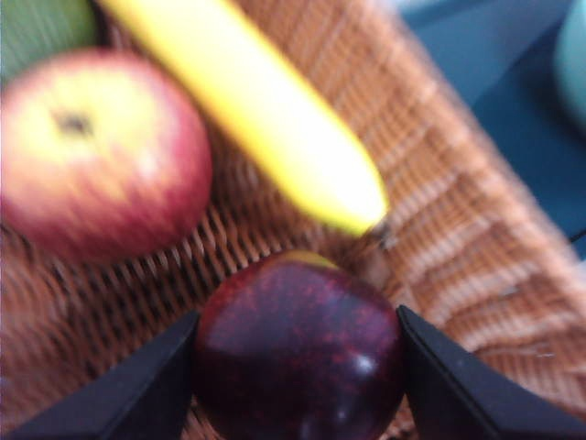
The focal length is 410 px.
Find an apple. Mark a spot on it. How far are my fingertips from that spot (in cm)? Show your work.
Where the fingertips would meet: at (303, 320), depth ~ 12.3 cm
Apple: at (97, 151), depth ~ 11.9 cm
Forward = object depth - fingertip depth = 11.9 - 12.3 = -0.4 cm
Right of the fingertips ~ -5.9 cm
Down from the fingertips ~ -4.9 cm
Distance = sqrt(forward**2 + right**2 + down**2) = sqrt((-0.4)**2 + (-5.9)**2 + (-4.9)**2) = 7.7 cm
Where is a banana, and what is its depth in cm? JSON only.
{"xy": [265, 109], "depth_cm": 15.7}
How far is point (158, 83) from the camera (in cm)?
13.4
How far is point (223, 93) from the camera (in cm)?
15.9
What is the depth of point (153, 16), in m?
0.156
